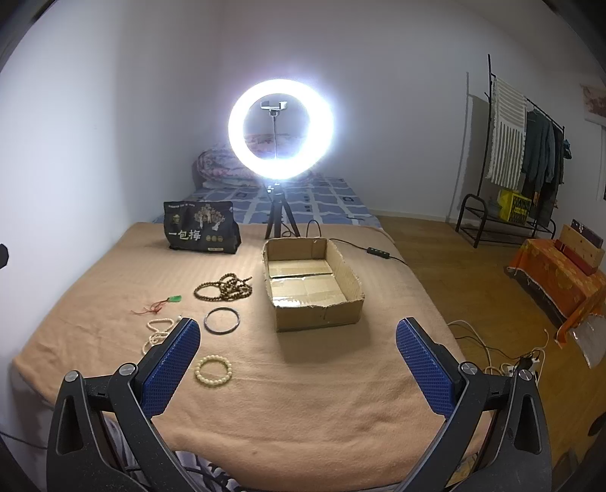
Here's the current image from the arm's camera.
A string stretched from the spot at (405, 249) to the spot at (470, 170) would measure 49.8 inches.
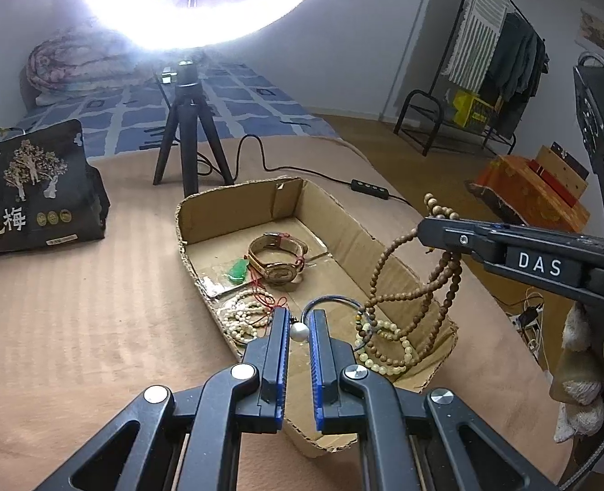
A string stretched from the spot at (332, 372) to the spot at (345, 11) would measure 74.3 inches.
